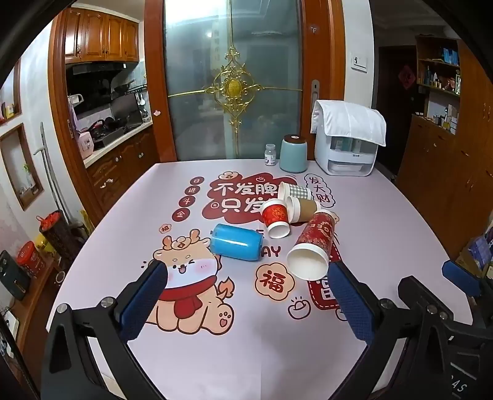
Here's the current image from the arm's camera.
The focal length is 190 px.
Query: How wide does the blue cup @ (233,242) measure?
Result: 68 mm
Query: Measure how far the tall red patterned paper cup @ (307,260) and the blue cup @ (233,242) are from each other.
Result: 157 mm
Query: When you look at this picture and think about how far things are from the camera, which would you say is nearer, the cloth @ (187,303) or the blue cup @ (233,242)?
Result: the cloth
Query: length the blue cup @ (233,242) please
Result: 108 mm
